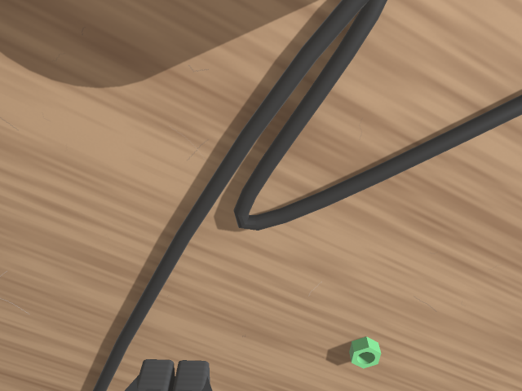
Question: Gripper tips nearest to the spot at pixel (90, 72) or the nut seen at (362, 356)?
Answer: The spot at pixel (90, 72)

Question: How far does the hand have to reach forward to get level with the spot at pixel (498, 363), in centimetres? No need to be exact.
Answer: 9 centimeters

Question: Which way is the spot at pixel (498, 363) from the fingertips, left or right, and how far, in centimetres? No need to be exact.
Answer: 14 centimeters right

